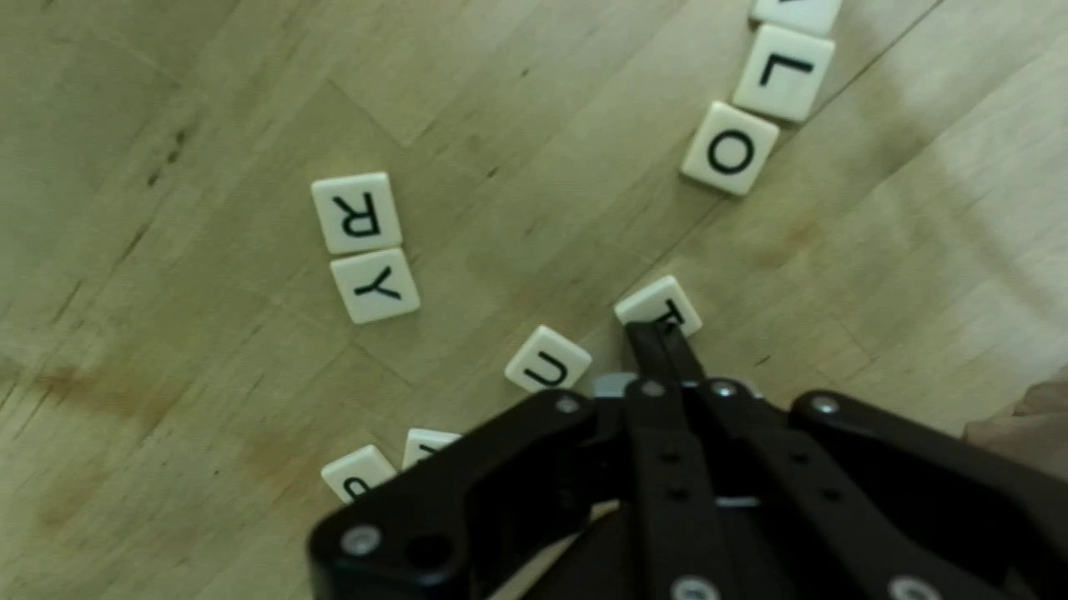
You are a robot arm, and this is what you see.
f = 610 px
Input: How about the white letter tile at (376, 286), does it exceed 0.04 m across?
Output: no
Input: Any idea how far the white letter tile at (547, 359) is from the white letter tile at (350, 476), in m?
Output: 0.072
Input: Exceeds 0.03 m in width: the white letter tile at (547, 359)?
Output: no
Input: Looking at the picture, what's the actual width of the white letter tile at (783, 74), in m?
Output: 0.019
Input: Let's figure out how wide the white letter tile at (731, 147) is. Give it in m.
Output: 0.020
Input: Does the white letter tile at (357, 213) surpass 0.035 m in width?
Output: no
